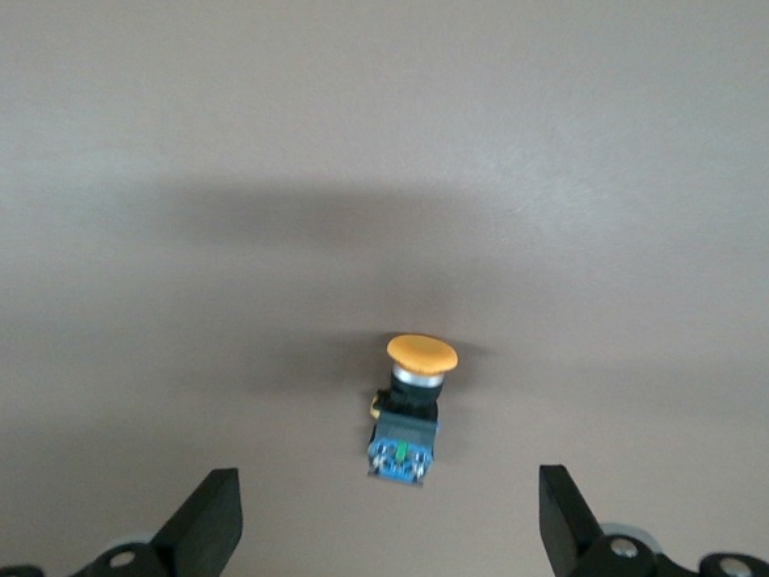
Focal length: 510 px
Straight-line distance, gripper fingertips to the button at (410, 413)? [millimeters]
112 mm
